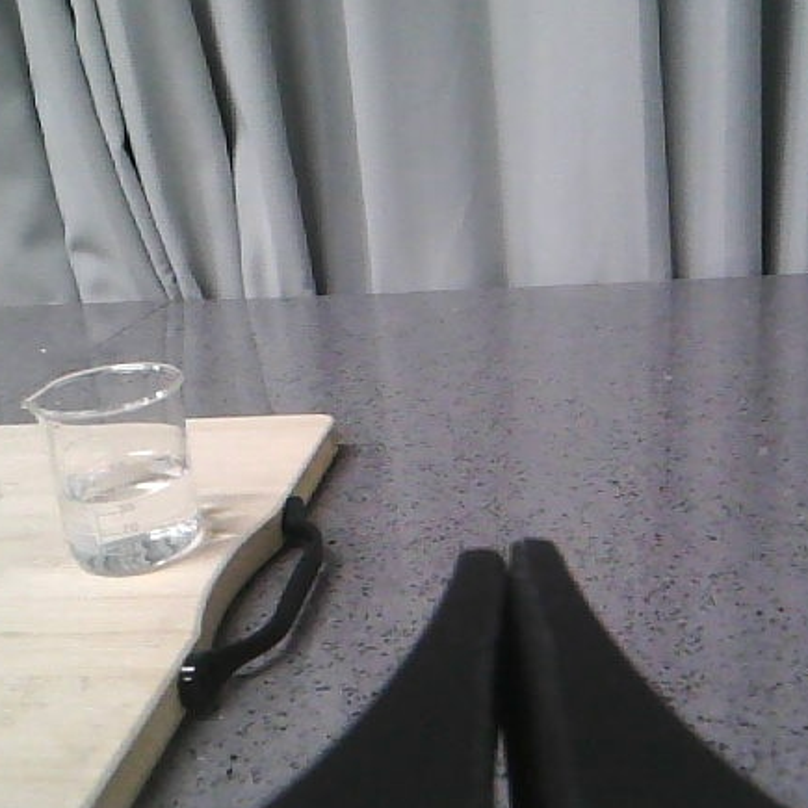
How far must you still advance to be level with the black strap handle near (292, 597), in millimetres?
Estimated 158 millimetres.
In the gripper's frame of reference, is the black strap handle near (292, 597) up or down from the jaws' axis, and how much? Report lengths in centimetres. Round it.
It's 11 centimetres down.
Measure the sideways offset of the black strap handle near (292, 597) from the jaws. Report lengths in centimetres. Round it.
7 centimetres to the left, approximately.
